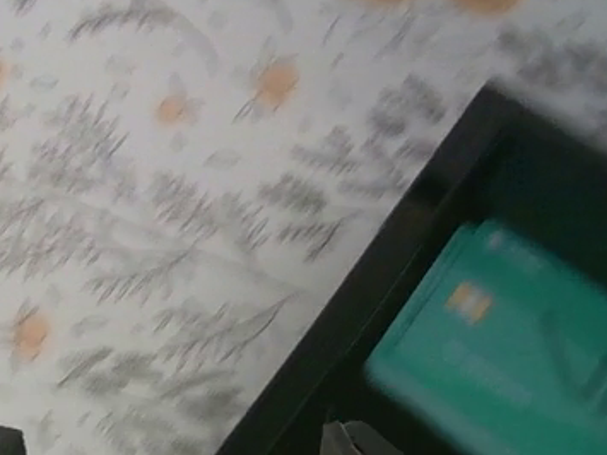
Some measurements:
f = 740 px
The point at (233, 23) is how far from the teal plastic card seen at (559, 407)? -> The 3D distance between the teal plastic card seen at (559, 407) and the point at (233, 23) comes to 18 cm.
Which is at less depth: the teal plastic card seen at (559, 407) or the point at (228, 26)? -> Of the teal plastic card seen at (559, 407) and the point at (228, 26), the shallower in depth is the teal plastic card seen at (559, 407).
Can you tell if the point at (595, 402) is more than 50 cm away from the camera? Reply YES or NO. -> NO
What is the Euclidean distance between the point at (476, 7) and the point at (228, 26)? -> The 3D distance between the point at (476, 7) and the point at (228, 26) comes to 9 cm.
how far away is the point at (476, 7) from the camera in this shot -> The camera depth at the point at (476, 7) is 29 cm.
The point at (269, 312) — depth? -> The point at (269, 312) appears at a camera distance of 26 cm.
